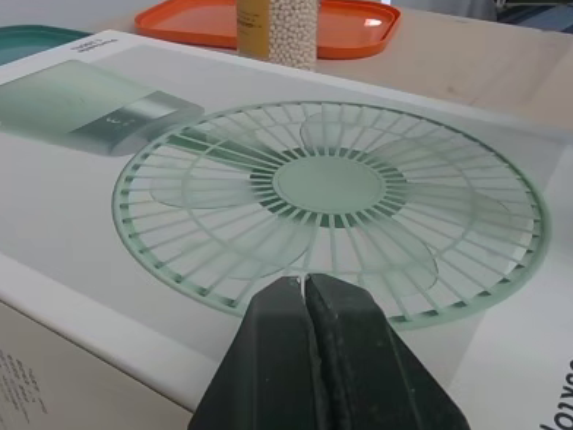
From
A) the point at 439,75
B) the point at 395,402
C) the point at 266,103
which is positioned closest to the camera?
the point at 395,402

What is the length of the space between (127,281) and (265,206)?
40 mm

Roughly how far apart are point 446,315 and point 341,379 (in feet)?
0.175

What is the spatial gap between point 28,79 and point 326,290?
0.168 meters

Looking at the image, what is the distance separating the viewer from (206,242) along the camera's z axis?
130 millimetres

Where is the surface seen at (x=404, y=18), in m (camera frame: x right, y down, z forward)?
(0.123, -0.205, 0.625)

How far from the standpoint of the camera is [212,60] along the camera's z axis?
231 millimetres

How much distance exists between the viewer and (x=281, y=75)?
8.57 inches

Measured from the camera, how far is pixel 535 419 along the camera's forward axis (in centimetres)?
9.3

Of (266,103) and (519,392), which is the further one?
(266,103)

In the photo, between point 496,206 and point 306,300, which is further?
point 496,206

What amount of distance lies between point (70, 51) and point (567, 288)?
0.206 metres

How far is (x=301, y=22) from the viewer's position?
428 millimetres

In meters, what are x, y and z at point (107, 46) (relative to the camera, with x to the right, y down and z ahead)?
(-0.075, -0.070, 0.246)

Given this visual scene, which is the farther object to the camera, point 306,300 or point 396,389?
point 306,300

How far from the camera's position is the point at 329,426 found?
6.1 cm

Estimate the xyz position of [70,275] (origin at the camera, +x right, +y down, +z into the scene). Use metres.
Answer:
(-0.045, 0.013, 0.119)

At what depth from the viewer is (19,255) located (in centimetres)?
12.5

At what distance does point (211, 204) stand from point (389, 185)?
0.047 meters

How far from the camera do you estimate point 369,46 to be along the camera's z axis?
1.646 ft

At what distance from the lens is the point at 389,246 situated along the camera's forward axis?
0.131m

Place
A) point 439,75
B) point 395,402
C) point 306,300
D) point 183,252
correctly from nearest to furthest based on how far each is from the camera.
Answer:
point 395,402 → point 306,300 → point 183,252 → point 439,75

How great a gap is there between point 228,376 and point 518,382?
58 millimetres
